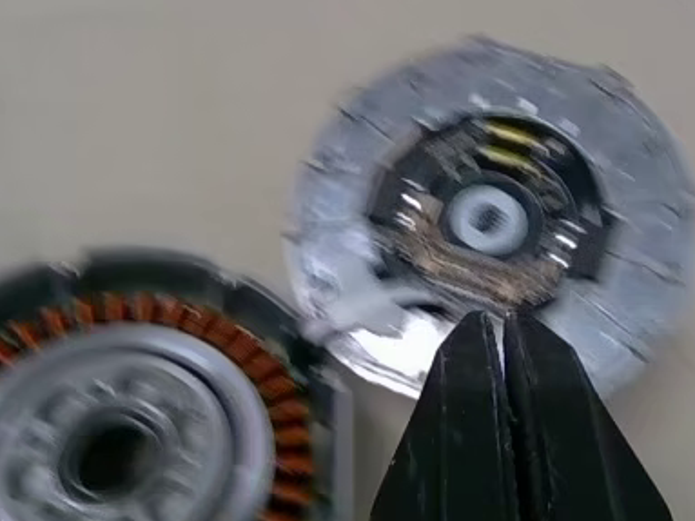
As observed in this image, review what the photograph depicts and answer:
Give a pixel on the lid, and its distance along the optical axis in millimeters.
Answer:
(494, 233), 140 millimeters

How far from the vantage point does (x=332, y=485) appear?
127 millimetres

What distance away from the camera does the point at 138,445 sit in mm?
127

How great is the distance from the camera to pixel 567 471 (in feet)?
0.22

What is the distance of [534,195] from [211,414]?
74 mm

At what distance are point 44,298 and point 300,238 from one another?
49 mm

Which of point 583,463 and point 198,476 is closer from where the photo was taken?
point 583,463

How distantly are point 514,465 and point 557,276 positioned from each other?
7.2cm

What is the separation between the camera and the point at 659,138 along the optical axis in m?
0.14

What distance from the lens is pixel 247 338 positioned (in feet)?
0.46

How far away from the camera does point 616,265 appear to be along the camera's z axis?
13.3 centimetres

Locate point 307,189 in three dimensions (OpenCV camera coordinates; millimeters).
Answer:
(-8, -14, 147)

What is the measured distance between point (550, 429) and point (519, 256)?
0.07 metres

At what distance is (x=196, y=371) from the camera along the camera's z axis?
134mm

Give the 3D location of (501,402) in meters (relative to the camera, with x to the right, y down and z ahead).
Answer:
(0.016, 0.015, 0.075)

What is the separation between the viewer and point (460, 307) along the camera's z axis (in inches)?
5.28

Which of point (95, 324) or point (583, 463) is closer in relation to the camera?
point (583, 463)
